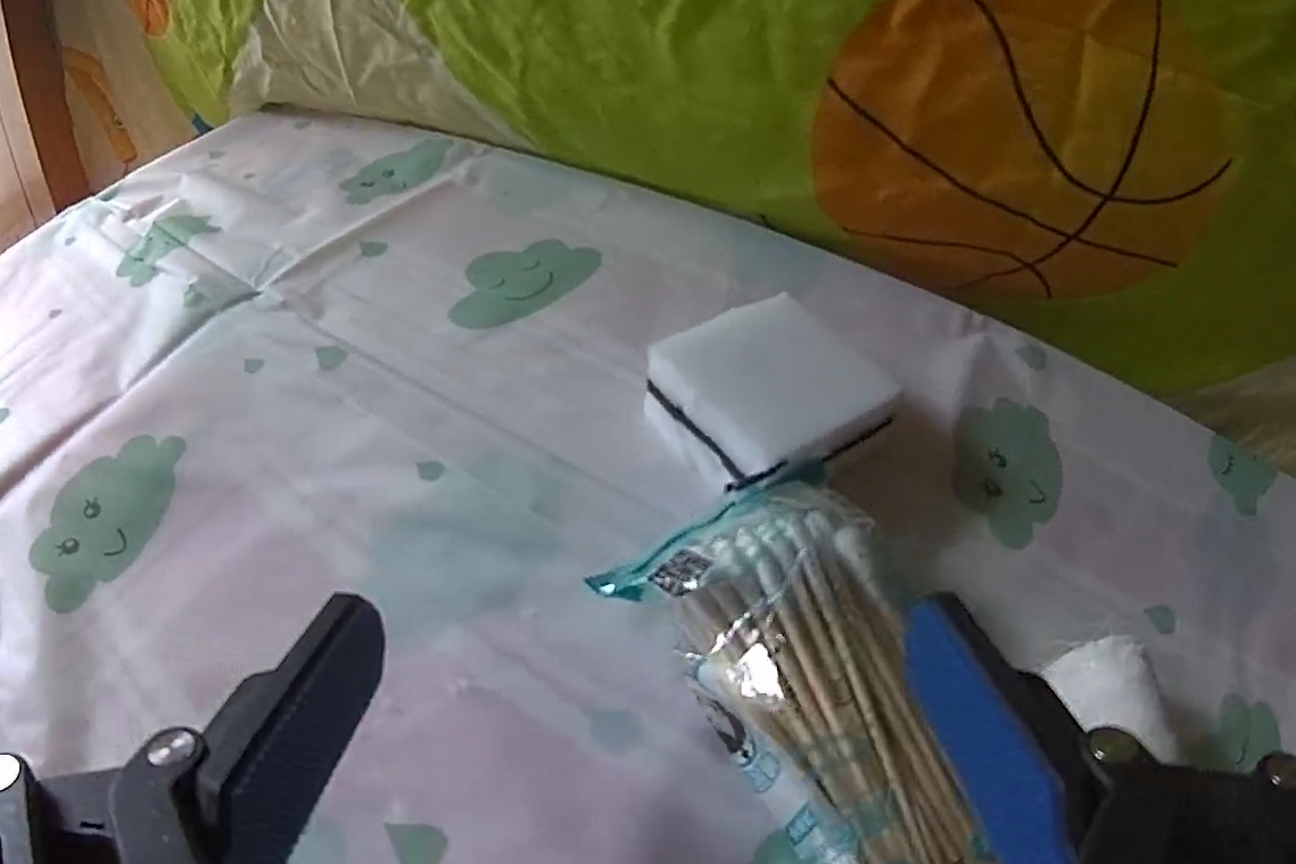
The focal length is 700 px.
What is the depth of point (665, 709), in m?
0.145
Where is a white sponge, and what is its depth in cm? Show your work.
Position in the image: (760, 389)
Edges: (657, 422), (865, 358)
Span in pixels = √((865 − 657)² + (422 − 358)²) = 218 px
Actual span ≈ 6.4 cm
Distance from the camera = focal length × actual span / span in pixels = 700 × 6.4 / 218 = 20.6 cm
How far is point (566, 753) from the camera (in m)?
0.136
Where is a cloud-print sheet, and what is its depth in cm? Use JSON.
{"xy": [311, 359], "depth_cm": 21.8}
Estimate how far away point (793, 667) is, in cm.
12.8
